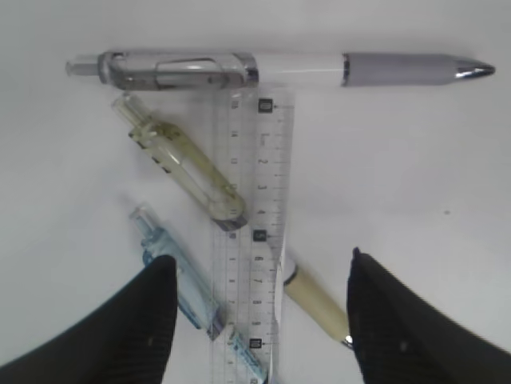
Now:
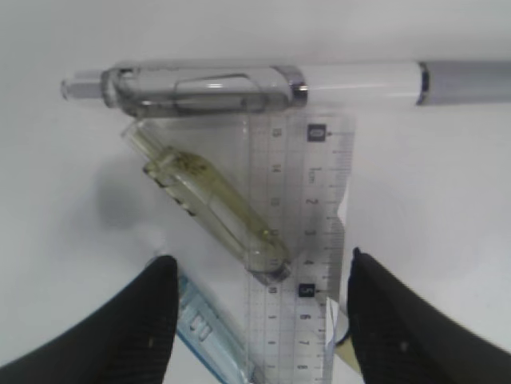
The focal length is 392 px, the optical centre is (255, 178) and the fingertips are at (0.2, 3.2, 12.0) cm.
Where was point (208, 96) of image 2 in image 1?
[182, 75]
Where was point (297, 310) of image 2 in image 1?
[252, 253]
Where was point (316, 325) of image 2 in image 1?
[268, 265]
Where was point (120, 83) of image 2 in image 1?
[112, 63]
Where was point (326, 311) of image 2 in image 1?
[275, 254]
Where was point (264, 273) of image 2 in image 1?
[225, 222]
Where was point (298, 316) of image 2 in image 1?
[253, 258]
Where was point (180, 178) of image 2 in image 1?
[158, 141]
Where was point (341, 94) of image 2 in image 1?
[284, 77]
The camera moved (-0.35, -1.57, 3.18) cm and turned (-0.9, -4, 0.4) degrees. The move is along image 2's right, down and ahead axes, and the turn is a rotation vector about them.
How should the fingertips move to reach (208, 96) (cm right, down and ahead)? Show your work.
Same point in image 1: (182, 75)
Lens distortion: small
Without the rotation = (182, 75) rotated by (0.9, 4, -0.4) degrees = (209, 70)
Shift in y = 70 - 96 = -26 px
Pixels from centre = 70 - 178 = -108 px
Depth = (focal length · move down - pixels from centre · move ahead) / shift = (392 · (-1.57) - (-108) · 3.18) / (-26) = (-615.44 - (-343.44)) / (-26) = -272 / (-26) = 10.5 cm
Right of the camera = (x - centre x) · depth / focal length = (208 - 255) · 10.5 / 392 = -1.3 cm
Down from the camera = (y - centre y) · depth / focal length = (96 - 178) · 10.5 / 392 = -2.2 cm
From the fingertips = (right, down, depth) - fingertips = (-1.3, -2.2, 10.5) - (0.2, 3.2, 12.0) = (-1.5, -5.4, -1.5) cm
Between the fingers? no
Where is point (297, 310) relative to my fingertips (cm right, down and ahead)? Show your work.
Same point in image 1: (252, 253)
Lens distortion: small
Without the rotation = (252, 253) rotated by (0.9, 4, -0.4) degrees = (280, 247)
Shift in y = 247 - 310 = -63 px
Pixels from centre = 247 - 178 = 69 px
Depth = (focal length · move down - pixels from centre · move ahead) / shift = (392 · (-1.57) - 69 · 3.18) / (-63) = (-615.44 - 219.42) / (-63) = -834.86 / (-63) = 13.3 cm
Right of the camera = (x - centre x) · depth / focal length = (297 - 255) · 13.3 / 392 = 1.4 cm
Down from the camera = (y - centre y) · depth / focal length = (310 - 178) · 13.3 / 392 = 4.5 cm
From the fingertips = (right, down, depth) - fingertips = (1.4, 4.5, 13.3) - (0.2, 3.2, 12.0) = (1.2, 1.3, 1.3) cm
Between the fingers? maybe
